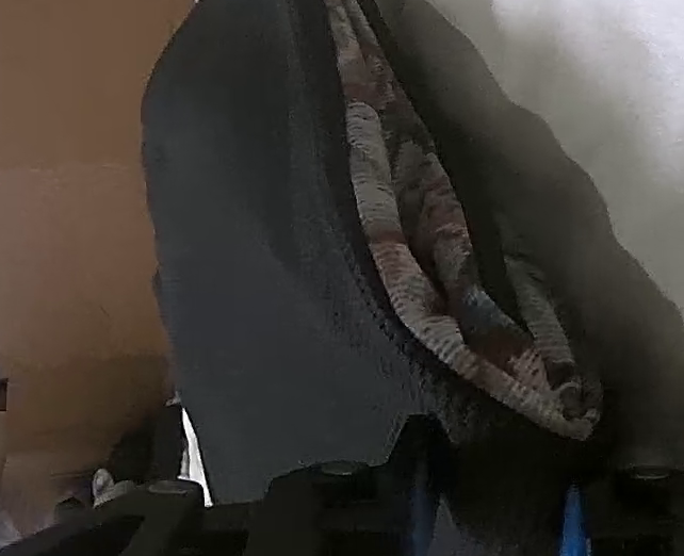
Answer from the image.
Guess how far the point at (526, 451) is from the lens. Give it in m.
The depth is 0.109m.

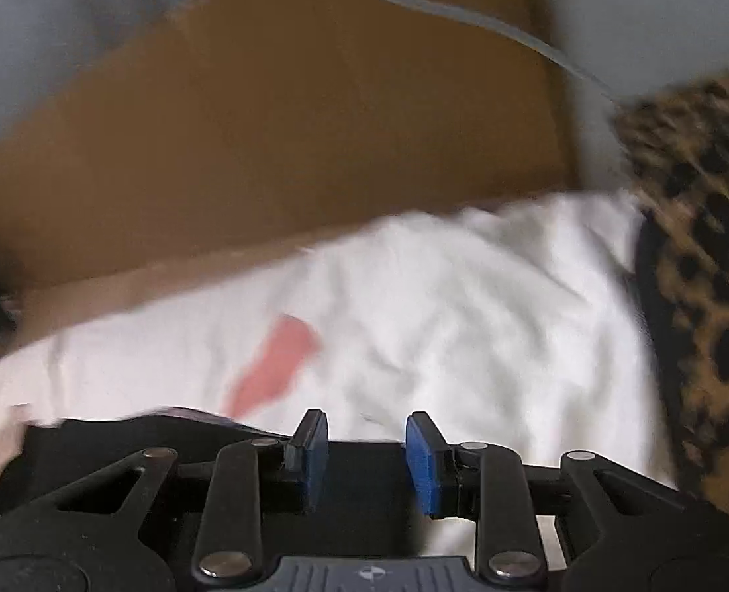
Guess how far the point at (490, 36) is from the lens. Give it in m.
The depth is 0.252m.

